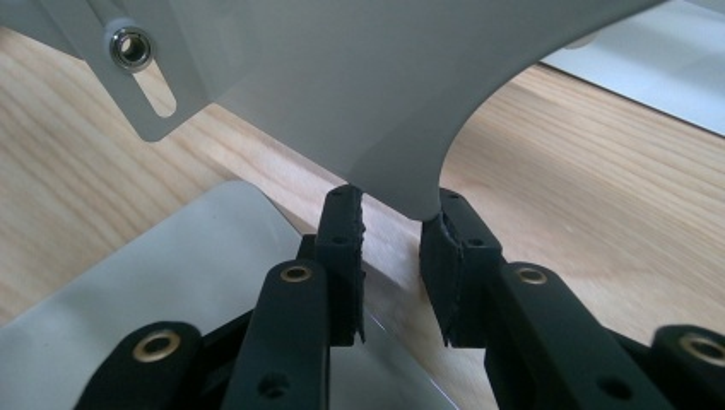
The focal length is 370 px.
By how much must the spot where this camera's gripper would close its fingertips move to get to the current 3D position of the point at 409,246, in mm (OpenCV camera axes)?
(6, 6, 1)

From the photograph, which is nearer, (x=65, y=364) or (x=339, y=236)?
(x=339, y=236)

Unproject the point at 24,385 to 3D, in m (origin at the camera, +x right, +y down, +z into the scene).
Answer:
(-0.083, 0.044, 0.091)

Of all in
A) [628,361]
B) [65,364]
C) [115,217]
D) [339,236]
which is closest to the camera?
[628,361]

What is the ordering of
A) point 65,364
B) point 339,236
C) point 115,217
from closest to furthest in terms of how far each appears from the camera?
point 339,236 < point 65,364 < point 115,217

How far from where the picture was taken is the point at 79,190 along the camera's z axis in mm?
120

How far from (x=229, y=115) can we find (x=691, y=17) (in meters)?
0.22

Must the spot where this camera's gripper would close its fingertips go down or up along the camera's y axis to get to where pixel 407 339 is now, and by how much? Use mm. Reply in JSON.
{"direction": "down", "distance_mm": 29}

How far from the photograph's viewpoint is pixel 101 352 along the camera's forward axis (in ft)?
0.31

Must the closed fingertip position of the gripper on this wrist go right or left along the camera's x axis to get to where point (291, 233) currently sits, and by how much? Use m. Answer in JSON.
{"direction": "left", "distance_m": 0.030}

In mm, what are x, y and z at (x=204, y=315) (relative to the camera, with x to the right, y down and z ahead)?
(-42, 30, 99)

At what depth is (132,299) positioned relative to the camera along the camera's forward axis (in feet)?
0.34

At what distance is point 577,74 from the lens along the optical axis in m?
0.15

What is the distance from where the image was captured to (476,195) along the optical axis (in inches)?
4.84

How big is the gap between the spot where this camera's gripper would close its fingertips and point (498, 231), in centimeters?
3.4

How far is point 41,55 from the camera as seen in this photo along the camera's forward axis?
0.498ft

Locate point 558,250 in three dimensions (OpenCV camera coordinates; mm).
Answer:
(60, 14, 114)

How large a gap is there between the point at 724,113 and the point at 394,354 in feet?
0.53

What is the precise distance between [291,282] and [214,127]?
9.0cm

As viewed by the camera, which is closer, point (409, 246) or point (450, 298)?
point (450, 298)

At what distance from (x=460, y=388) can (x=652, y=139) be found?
118mm

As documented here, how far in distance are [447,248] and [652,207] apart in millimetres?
92

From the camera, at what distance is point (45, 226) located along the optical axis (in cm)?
11.3

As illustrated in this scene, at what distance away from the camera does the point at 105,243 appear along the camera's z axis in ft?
0.36

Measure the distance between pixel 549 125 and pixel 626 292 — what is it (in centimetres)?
6.5

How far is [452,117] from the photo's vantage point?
6.0 centimetres

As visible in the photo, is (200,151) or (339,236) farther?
(200,151)
